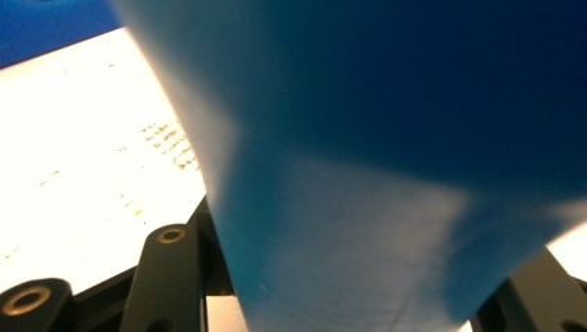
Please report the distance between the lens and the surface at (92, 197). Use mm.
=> 196 millimeters
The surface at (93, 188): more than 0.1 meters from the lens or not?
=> yes
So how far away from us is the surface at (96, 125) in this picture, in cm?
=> 24.4 centimeters
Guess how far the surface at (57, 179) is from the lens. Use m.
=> 0.206 meters
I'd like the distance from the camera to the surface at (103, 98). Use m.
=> 0.267 meters
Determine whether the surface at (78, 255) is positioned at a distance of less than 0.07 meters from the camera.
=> no
